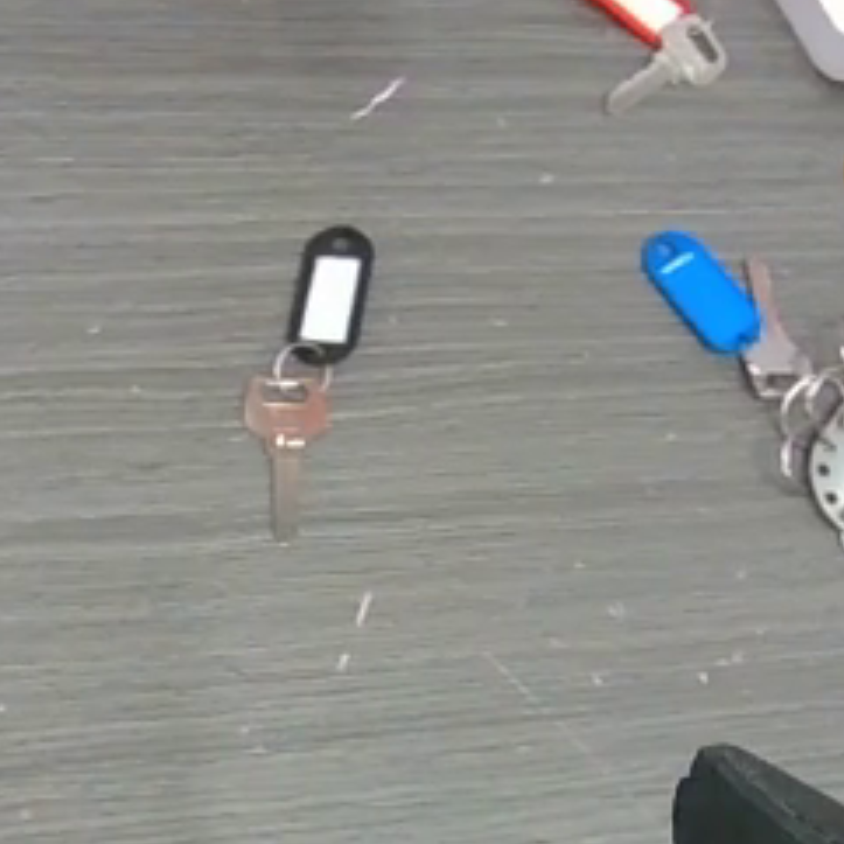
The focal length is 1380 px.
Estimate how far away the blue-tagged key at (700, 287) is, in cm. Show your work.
True span ~ 4.6 cm
Edges: (657, 236), (747, 344)
Apparent span = sqrt((747 - 657)**2 + (344 - 236)**2) = 141 px
Distance = focal length * true span / apparent span = 1380 * 4.6 / 141 = 45.0 cm
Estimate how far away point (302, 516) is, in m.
0.406
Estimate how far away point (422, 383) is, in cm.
42.5
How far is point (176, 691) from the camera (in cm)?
38.6
